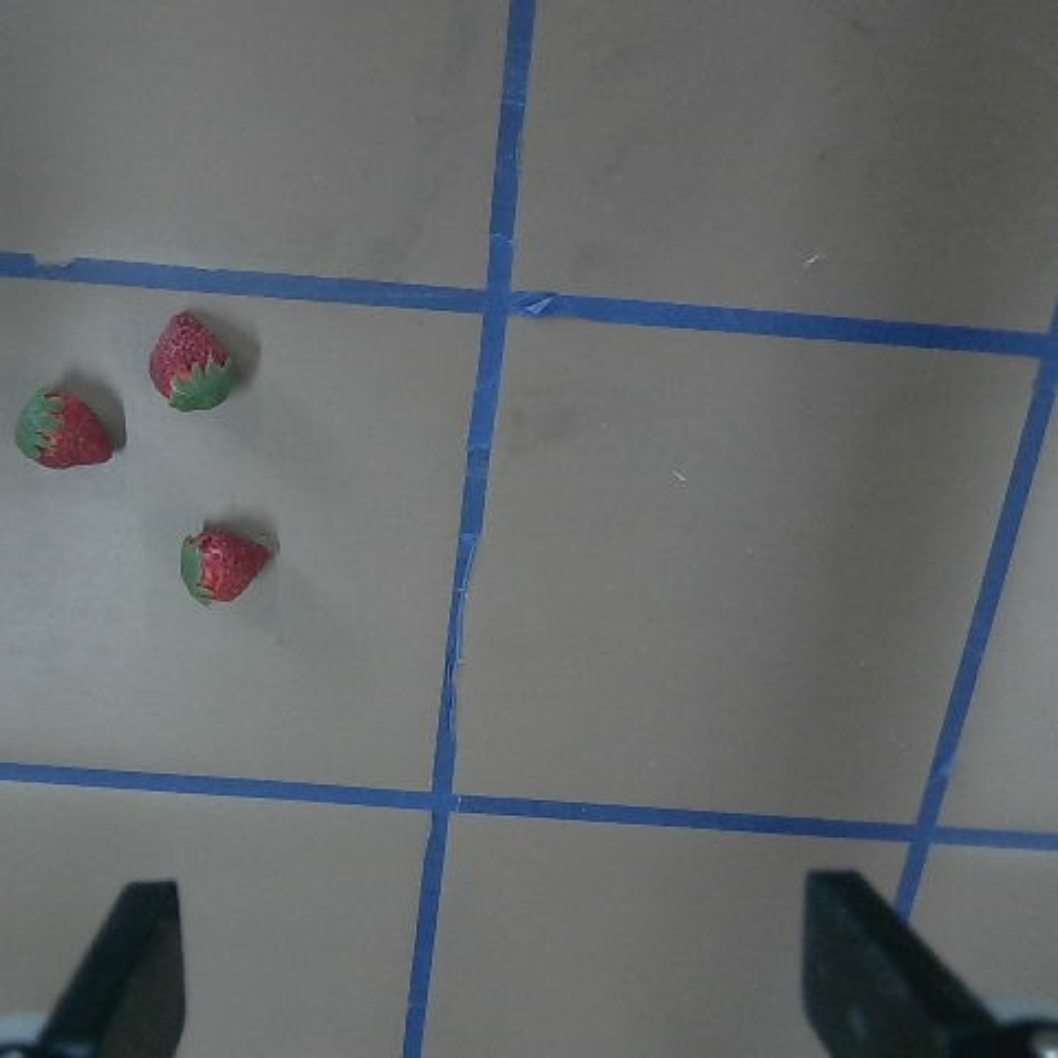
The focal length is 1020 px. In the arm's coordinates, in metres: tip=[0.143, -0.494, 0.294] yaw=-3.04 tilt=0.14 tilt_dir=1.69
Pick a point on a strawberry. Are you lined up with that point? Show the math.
Strawberry: pixel (192, 373)
Where the gripper would land: (439, 499)
Gap right in the picture ≈ -0.097 m
Gap up in the picture ≈ 0.060 m
Picture right, in the arm's axes = (cos(yaw), sin(yaw)) = (cos(-3.04), sin(-3.04)) = (-0.995, -0.101)
Picture up, in the arm's axes = (-sin(yaw), cos(yaw)) = (0.101, -0.995)
Move = gap right * picture right + gap up * picture up = -0.097 * (-0.995, -0.101) + 0.060 * (0.101, -0.995) = (0.103, -0.050) m
Target = tip + move = (0.143, -0.494) + (0.103, -0.050) = (0.246, -0.544) m
Length of the move = sqrt(0.103^2 + (-0.050)^2) = 0.114 m
Lined up (within 0.02 m)? 0.114 >= 0.02, so no
